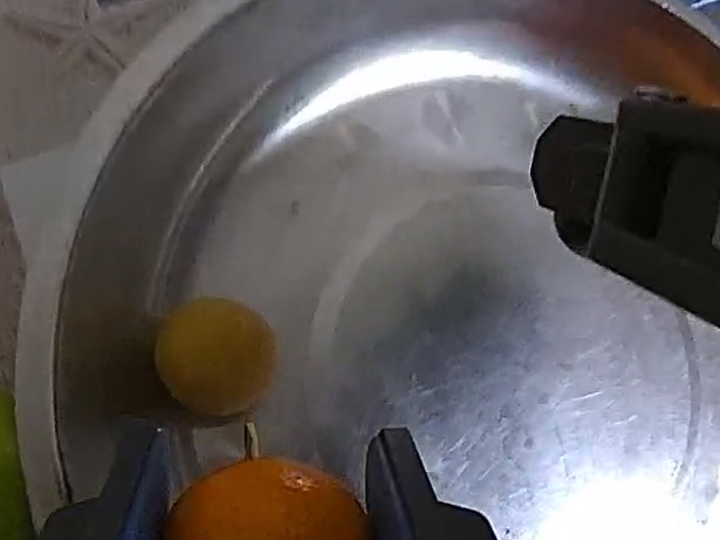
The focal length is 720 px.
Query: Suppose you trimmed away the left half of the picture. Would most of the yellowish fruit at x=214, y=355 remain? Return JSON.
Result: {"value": "no"}
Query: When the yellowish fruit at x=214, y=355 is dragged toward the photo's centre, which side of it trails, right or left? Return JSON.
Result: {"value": "left"}
